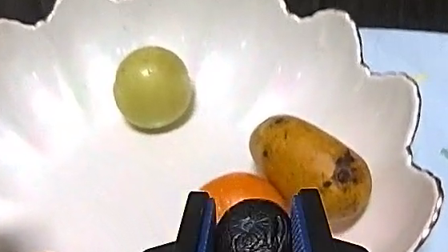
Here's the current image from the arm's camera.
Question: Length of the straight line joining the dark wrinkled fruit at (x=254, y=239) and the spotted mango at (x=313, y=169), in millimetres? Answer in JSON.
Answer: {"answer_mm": 97}

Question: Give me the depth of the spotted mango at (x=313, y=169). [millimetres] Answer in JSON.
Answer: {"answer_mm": 202}

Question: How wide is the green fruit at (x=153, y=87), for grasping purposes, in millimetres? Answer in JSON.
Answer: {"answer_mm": 46}

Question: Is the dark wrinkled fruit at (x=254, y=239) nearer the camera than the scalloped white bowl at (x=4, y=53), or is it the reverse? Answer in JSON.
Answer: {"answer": "dark wrinkled fruit"}

